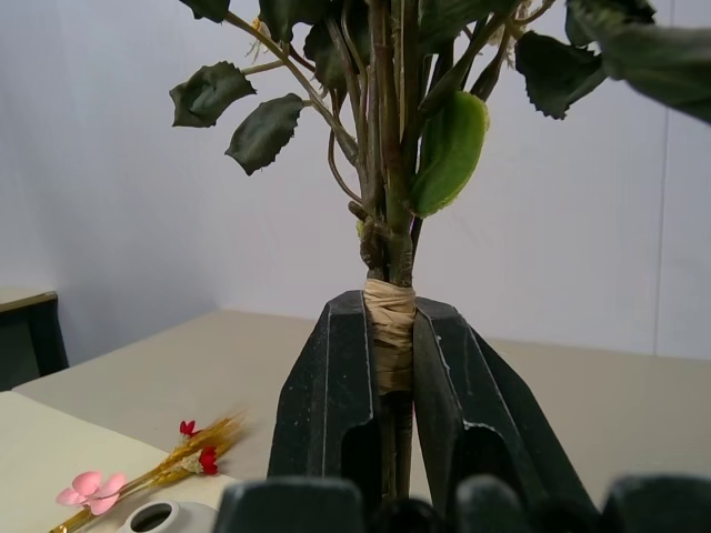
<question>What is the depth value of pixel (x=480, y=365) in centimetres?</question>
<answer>It's roughly 6.9 cm from the lens.</answer>
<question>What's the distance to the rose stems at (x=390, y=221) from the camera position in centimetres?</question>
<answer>Looks like 9.2 cm.</answer>
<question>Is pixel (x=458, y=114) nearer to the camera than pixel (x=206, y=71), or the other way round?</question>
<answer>Pixel (x=458, y=114) is nearer.</answer>
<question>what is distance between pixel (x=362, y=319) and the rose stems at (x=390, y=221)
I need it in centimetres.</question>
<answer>That's roughly 2.4 cm.</answer>
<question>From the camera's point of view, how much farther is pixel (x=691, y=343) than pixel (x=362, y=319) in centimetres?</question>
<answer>Something like 45.6 cm.</answer>
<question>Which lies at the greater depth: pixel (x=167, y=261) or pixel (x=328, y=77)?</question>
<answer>That would be pixel (x=167, y=261).</answer>
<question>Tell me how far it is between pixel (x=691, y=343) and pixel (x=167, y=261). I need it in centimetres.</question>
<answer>Roughly 92.2 cm in a straight line.</answer>
